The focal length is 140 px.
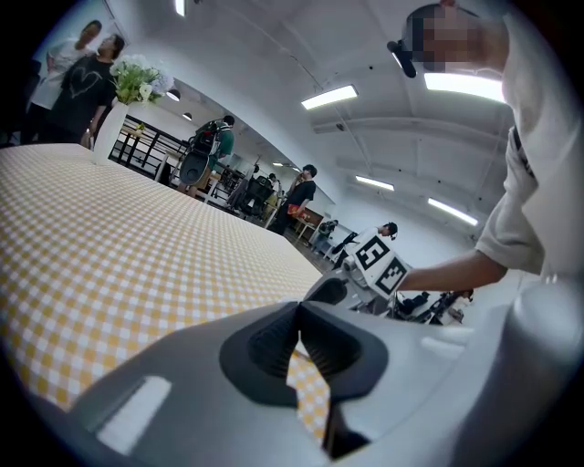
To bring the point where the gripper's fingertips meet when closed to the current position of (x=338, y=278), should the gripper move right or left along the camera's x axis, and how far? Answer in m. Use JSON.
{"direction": "right", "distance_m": 0.076}

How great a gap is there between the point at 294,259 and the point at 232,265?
345 millimetres

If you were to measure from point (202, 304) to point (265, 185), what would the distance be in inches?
103.40

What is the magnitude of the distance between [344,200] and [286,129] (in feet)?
10.588

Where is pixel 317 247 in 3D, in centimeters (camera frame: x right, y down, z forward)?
(79.7, 53.3, 480.7)

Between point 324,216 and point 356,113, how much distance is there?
3.421 meters

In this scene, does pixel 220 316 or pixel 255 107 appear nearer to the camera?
pixel 220 316

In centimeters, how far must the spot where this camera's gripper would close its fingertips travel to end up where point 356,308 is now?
13.4

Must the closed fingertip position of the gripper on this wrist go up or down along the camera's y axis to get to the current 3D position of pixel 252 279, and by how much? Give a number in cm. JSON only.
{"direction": "down", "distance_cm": 5.7}

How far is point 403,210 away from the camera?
11.898 ft

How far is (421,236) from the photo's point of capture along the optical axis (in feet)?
10.383

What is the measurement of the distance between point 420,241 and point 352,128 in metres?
3.568

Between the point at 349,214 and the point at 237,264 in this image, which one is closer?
the point at 237,264

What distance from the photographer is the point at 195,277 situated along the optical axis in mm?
202

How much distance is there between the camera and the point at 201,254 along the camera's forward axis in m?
0.263

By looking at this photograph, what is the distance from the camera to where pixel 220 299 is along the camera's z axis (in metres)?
0.198

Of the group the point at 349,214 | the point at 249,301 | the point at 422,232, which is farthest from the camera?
the point at 349,214

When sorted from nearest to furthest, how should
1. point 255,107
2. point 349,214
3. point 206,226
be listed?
point 206,226, point 255,107, point 349,214

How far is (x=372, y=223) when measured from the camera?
421.4 cm

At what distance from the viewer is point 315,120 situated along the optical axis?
323.6 centimetres

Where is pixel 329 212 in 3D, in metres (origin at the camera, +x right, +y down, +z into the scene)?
(1.336, -0.747, 5.086)

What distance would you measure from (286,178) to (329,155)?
2.268 m

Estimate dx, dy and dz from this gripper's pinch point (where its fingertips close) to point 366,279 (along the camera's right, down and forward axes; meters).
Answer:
(0.099, 0.017, 0.076)

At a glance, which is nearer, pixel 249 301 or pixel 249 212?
pixel 249 301

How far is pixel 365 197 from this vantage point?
4.530 meters

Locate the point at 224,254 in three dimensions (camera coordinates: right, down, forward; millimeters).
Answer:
(-178, 55, 328)

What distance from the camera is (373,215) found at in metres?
4.233
